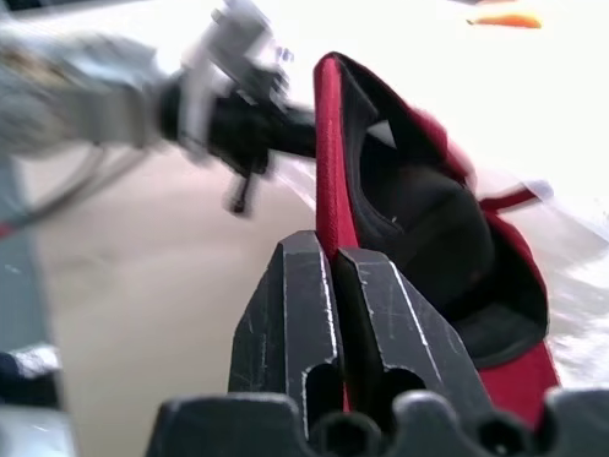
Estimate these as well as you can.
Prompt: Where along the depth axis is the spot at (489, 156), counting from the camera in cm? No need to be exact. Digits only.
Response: 43

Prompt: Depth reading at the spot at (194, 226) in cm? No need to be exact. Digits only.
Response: 38

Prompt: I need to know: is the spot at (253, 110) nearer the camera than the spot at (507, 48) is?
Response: Yes

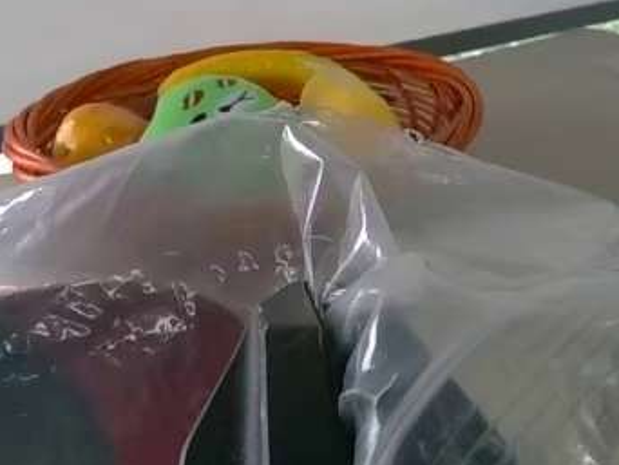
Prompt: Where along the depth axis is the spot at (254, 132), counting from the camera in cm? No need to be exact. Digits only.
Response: 14

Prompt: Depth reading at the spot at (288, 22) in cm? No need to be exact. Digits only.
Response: 63

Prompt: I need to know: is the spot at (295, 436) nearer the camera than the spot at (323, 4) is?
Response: Yes

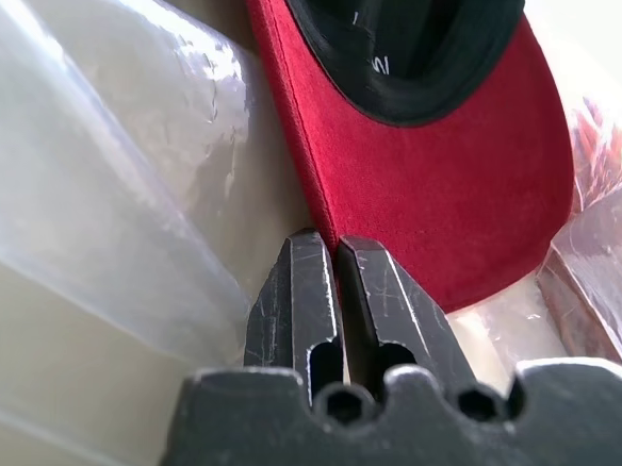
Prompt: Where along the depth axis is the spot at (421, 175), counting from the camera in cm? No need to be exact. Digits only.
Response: 14

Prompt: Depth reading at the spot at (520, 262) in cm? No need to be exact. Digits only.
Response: 16

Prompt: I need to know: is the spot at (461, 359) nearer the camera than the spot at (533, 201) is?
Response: Yes

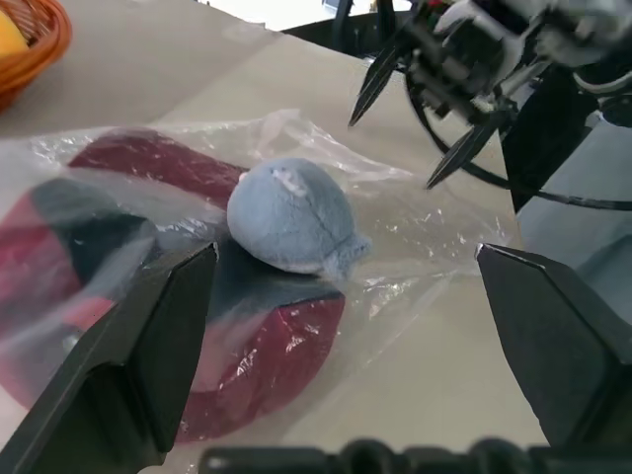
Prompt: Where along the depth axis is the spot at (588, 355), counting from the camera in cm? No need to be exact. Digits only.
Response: 6

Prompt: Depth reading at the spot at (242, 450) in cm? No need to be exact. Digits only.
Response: 5

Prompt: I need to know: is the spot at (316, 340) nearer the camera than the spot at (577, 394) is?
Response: No

